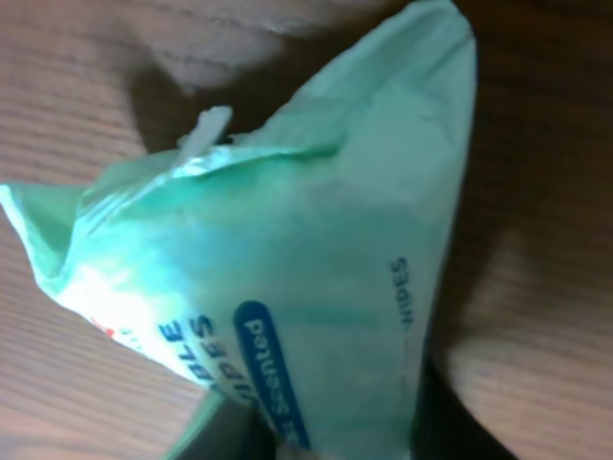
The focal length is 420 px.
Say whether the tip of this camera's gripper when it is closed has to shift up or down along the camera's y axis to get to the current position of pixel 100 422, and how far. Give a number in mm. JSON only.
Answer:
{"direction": "down", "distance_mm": 35}

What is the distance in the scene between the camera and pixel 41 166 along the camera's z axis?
0.096 meters

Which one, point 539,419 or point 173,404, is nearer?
point 539,419

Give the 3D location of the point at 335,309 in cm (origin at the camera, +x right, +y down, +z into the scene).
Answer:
(0.4, 1.2, 6.2)

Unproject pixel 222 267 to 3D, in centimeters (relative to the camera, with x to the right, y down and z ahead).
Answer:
(-1.2, 0.5, 6.0)

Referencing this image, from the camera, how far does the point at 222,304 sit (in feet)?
0.201

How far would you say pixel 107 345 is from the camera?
0.413ft

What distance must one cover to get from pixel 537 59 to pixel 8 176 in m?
0.113

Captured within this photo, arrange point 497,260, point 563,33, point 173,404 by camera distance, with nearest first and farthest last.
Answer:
1. point 563,33
2. point 497,260
3. point 173,404

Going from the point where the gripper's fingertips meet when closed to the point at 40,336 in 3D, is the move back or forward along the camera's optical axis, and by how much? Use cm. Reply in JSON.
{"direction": "forward", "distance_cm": 3.7}

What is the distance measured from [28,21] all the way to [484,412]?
130mm

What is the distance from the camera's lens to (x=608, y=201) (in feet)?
0.223

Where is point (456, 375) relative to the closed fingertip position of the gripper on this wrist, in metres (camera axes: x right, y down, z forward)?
(0.032, 0.000, 0.003)

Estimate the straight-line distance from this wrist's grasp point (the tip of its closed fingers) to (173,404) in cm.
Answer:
6.5

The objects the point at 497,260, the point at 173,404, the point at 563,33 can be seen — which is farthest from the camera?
the point at 173,404

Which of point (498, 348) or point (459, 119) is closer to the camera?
point (459, 119)

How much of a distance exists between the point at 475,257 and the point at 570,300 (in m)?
0.021

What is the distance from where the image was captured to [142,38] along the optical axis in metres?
0.074

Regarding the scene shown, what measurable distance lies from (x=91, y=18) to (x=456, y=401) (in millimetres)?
91

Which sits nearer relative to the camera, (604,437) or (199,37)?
(199,37)

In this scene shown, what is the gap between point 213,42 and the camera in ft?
0.235

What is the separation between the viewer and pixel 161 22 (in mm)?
72

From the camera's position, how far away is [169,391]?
13.1 centimetres

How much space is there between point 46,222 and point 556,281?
0.092m

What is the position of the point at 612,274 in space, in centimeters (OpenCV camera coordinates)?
(5.7, 0.8, 7.5)

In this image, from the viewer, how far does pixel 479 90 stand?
0.211ft
